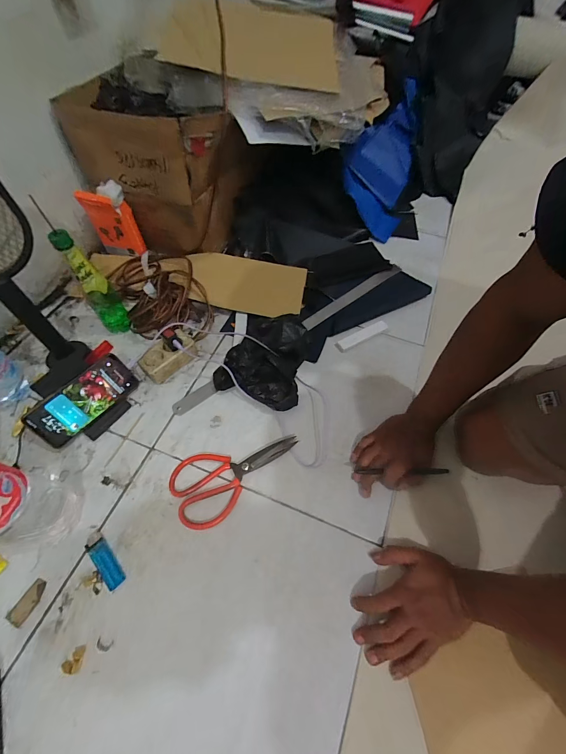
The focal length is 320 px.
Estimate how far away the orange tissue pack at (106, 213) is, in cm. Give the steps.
Opposite edges: (102, 183), (136, 255)
Actual span ≈ 18.9 cm
Span in pixels = √((136 − 102)² + (255 − 183)²) = 80 px
Distance from the camera = focal length × actual span / span in pixels = 320 × 18.9 / 80 = 75.6 cm
